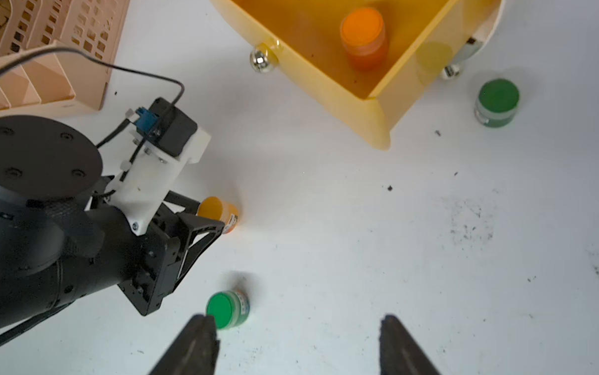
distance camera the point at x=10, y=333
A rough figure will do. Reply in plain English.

Roughly 9 in from the viewpoint.

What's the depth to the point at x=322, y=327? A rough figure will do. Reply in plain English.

13 in.

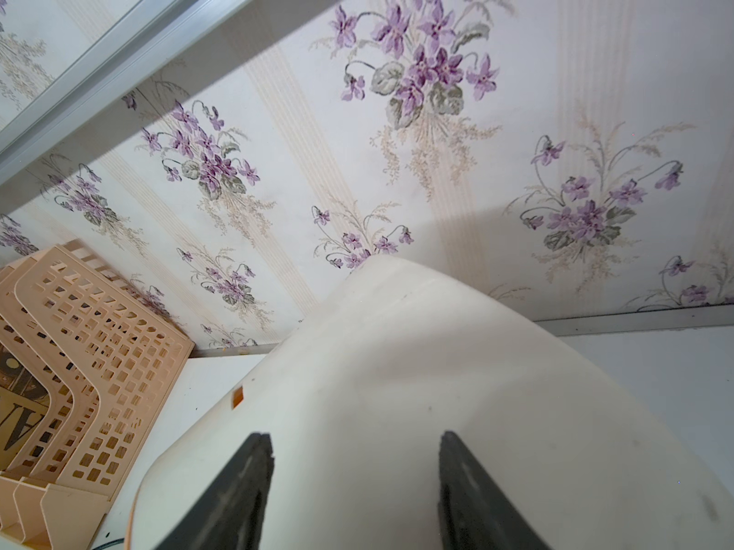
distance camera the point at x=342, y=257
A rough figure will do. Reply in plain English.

Roughly 15 in from the viewpoint.

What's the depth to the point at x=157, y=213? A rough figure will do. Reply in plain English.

15 in.

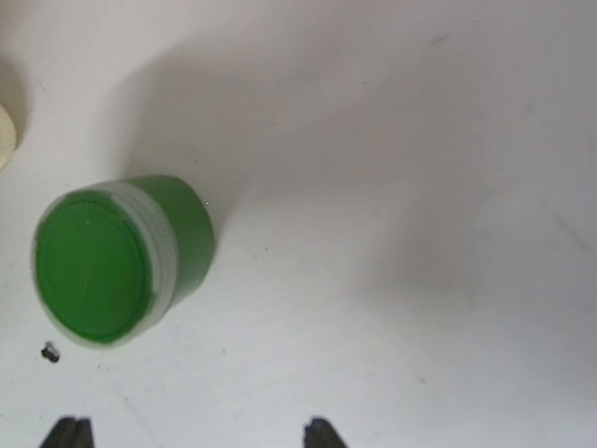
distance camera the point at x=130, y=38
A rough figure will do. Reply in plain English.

Roughly 5 in from the viewpoint.

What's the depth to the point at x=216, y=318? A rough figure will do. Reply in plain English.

5 in.

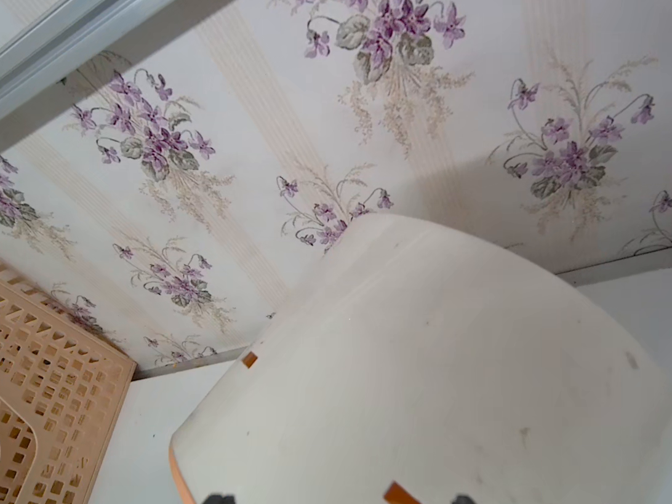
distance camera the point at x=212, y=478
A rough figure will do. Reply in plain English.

Roughly 7 in from the viewpoint.

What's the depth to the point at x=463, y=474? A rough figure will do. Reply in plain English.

6 in.

